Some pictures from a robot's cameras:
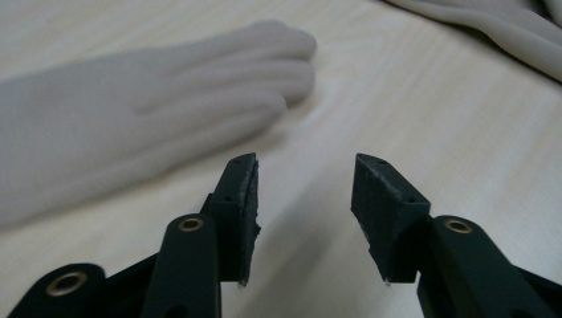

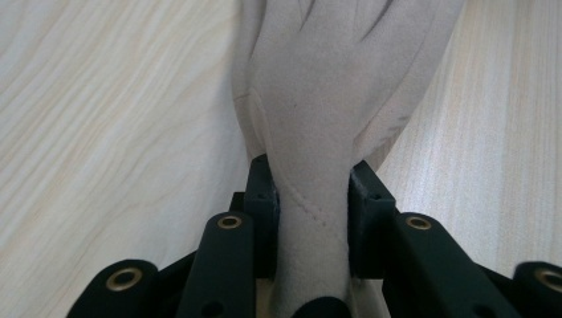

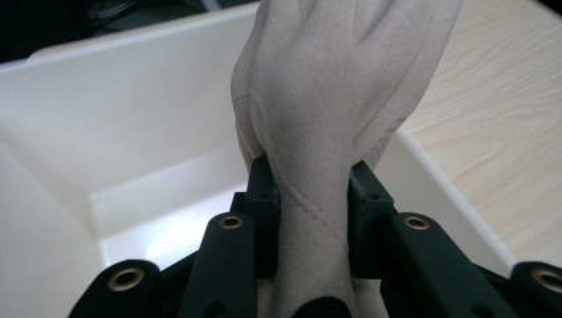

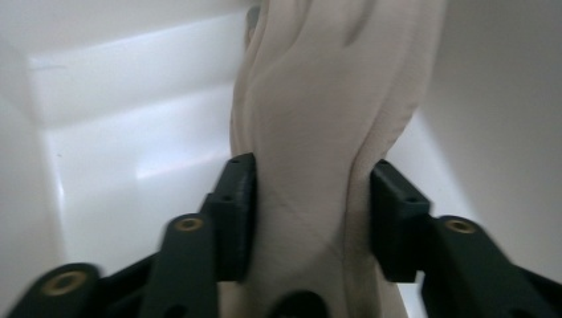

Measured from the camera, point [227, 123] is 17.2cm away.
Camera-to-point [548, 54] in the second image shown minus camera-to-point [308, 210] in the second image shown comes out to 7.5cm.
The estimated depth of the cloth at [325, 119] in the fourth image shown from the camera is 9.2cm.
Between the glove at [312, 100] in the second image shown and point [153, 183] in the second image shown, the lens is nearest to the glove at [312, 100] in the second image shown.
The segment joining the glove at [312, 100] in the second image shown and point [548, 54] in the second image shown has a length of 15.3cm.
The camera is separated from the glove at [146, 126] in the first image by 14.2cm.
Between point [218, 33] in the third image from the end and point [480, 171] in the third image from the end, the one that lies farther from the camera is point [218, 33] in the third image from the end.
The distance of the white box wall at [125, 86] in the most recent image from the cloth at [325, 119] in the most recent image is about 14.0cm.
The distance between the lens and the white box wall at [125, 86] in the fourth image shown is 17.4cm.
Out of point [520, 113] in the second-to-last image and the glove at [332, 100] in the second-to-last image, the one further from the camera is point [520, 113] in the second-to-last image.
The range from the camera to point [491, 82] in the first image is 16.2cm.
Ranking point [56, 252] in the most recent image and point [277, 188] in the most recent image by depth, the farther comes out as point [56, 252] in the most recent image.
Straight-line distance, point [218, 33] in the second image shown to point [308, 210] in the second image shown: 12.1cm.
